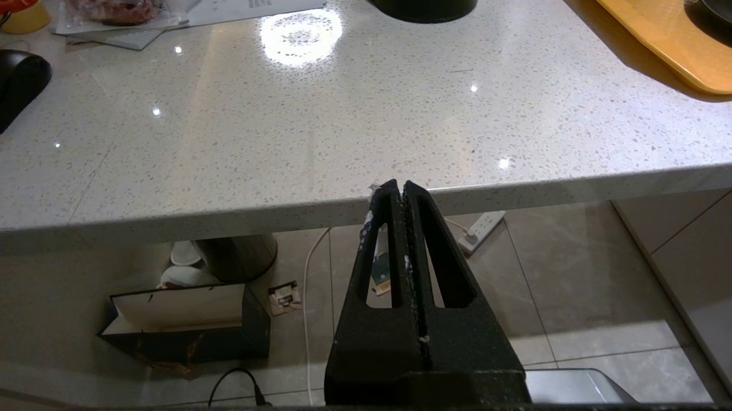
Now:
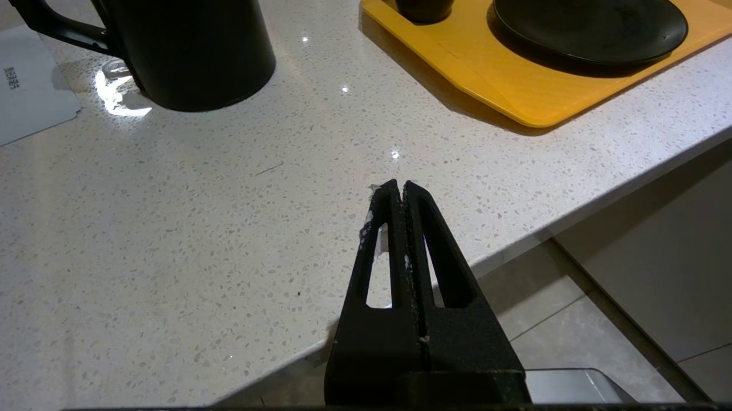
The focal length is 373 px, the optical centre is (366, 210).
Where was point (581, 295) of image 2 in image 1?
[675, 346]
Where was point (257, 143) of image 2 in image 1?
[454, 52]
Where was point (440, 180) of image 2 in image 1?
[604, 111]
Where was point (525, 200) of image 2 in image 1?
[681, 143]
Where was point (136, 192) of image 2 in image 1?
[360, 62]
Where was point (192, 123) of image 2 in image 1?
[405, 28]
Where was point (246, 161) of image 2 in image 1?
[444, 62]
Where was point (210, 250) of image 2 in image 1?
[410, 109]
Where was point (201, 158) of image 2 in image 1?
[409, 52]
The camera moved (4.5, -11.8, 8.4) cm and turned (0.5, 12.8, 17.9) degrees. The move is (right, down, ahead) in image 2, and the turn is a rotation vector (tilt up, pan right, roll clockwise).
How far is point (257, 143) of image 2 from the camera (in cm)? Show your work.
Match in image 1: (454, 52)
Lens distortion: small
Without the rotation = (454, 52) rotated by (-0.5, -12.8, -17.9) degrees = (319, 51)
Shift in y = 51 - 143 = -92 px
Pixels from centre = 51 - 210 = -159 px
Depth = (focal length * move down - pixels from centre * move ahead) / shift = (373 * (-11.8) - (-159) * 8.4) / (-92) = (-4401.4 - (-1335.6)) / (-92) = -3065.8 / (-92) = 33.3 cm
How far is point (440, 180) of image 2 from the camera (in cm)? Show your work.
Match in image 1: (604, 111)
Lens distortion: small
Without the rotation = (604, 111) rotated by (-0.5, -12.8, -17.9) degrees = (465, 74)
Shift in y = 74 - 180 = -106 px
Pixels from centre = 74 - 210 = -136 px
Depth = (focal length * move down - pixels from centre * move ahead) / shift = (373 * (-11.8) - (-136) * 8.4) / (-106) = (-4401.4 - (-1142.4)) / (-106) = -3259 / (-106) = 30.7 cm
